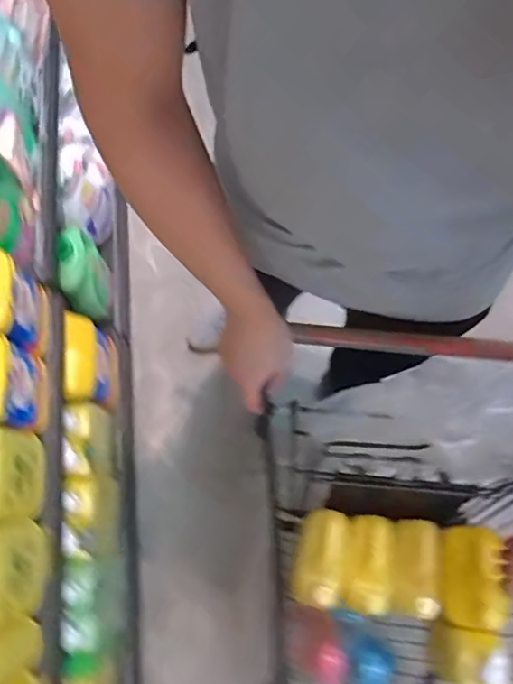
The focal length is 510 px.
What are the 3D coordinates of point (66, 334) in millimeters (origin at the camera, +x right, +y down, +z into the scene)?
(-428, -17, 1152)

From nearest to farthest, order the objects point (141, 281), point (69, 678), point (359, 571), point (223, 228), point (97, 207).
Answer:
point (223, 228) → point (359, 571) → point (69, 678) → point (97, 207) → point (141, 281)

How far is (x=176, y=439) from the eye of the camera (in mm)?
1501

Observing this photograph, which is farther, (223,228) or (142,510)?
(142,510)

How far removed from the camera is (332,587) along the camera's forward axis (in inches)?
33.13

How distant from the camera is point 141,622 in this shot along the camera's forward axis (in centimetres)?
132.0

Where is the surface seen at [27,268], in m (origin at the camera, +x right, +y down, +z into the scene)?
(-0.458, -0.147, 1.023)

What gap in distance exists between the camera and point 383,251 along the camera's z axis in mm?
446

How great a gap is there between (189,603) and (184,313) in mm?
817

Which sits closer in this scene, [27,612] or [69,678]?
[27,612]

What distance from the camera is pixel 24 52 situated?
1.162 meters

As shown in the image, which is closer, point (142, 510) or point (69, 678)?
point (69, 678)

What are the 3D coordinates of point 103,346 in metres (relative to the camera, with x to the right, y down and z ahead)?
(-0.395, 0.013, 1.320)

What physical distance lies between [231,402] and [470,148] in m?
1.298

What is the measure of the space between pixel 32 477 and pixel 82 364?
13.81 inches

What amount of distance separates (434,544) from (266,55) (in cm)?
78.5

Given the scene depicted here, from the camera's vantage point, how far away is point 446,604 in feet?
2.620

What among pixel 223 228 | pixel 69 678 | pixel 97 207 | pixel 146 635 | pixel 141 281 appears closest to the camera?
pixel 223 228

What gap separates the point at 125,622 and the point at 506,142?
4.425ft

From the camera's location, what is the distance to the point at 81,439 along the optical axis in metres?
1.146

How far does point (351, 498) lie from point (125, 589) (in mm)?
737

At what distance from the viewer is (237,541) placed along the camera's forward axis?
4.535 feet

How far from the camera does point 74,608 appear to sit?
102.6cm
